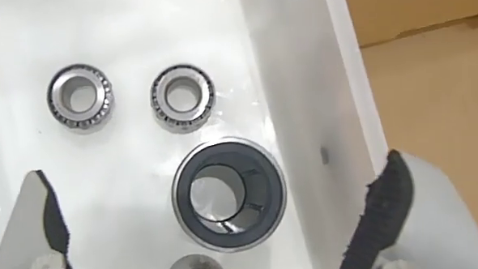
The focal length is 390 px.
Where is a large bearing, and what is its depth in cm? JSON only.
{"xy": [78, 91], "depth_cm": 23.6}
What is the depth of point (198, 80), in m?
0.228
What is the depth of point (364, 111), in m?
0.150
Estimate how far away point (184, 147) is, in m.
0.241
